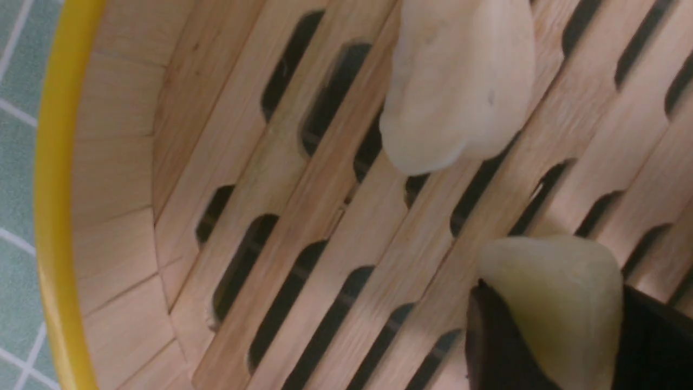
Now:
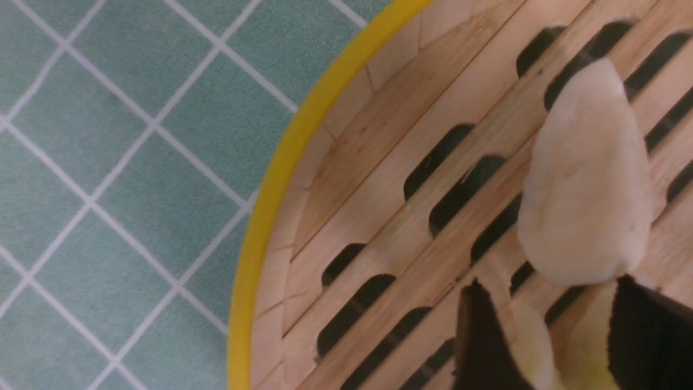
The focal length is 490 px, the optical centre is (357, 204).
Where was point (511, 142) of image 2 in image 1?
[370, 23]
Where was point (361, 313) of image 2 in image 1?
[252, 263]
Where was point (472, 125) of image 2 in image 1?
[321, 11]
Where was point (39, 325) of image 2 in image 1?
out of view
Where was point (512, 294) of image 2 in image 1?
[409, 205]
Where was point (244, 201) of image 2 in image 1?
hidden
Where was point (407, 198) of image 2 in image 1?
[267, 119]
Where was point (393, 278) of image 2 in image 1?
[275, 218]
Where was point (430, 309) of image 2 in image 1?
[324, 243]
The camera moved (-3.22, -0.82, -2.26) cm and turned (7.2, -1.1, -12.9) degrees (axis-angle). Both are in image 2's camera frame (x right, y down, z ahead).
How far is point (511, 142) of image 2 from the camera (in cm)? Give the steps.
In image 1: (370, 23)
Lens distortion: small
Corrected for the turn = (370, 23) rotated by (-7.2, 1.1, 12.9) degrees = (411, 98)
Parallax in x = 411 - 511 = -100 px
Pixels from centre = 411 - 357 = 54 px
Depth = (focal length · move right - pixels from centre · move ahead) / parallax = (490 · (-3.22) - 54 · (-2.26)) / (-100) = (-1577.8 - (-122.04)) / (-100) = -1455.76 / (-100) = 14.6 cm
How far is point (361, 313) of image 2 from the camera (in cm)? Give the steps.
In image 1: (252, 263)
Lens distortion: small
Corrected for the turn = (252, 263) rotated by (-7.2, 1.1, 12.9) degrees = (242, 301)
Parallax in x = 242 - 361 = -119 px
Pixels from centre = 242 - 357 = -115 px
Depth = (focal length · move right - pixels from centre · move ahead) / parallax = (490 · (-3.22) - (-115) · (-2.26)) / (-119) = (-1577.8 - 259.9) / (-119) = -1837.7 / (-119) = 15.4 cm
